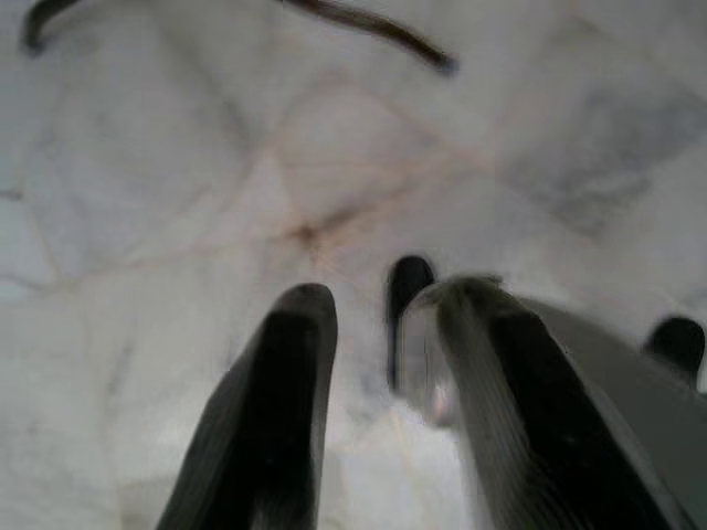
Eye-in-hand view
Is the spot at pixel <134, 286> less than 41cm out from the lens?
no

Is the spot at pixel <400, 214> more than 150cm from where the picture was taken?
no

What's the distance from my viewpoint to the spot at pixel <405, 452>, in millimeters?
633

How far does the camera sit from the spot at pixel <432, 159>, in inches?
25.2

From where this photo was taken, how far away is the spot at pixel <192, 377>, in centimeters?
65.4

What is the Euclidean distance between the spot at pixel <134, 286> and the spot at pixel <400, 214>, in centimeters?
40.3

